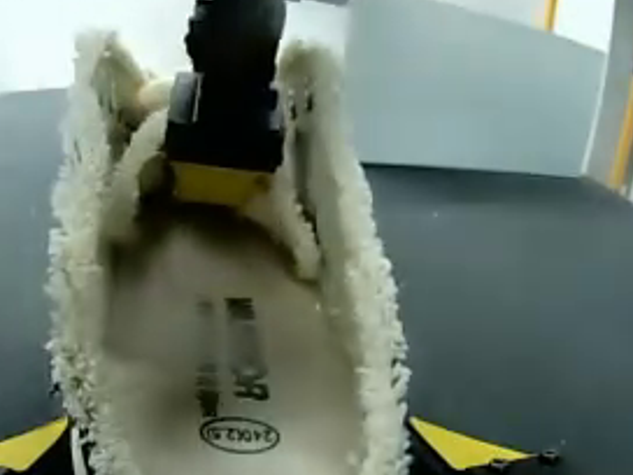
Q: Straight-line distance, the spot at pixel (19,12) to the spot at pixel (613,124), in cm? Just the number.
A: 235.1
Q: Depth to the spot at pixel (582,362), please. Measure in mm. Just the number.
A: 187
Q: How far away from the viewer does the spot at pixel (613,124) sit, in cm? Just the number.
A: 192.1
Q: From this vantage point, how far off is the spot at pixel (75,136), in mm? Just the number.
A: 108
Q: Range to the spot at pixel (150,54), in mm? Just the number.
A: 1345
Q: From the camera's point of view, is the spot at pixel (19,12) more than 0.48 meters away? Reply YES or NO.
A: YES
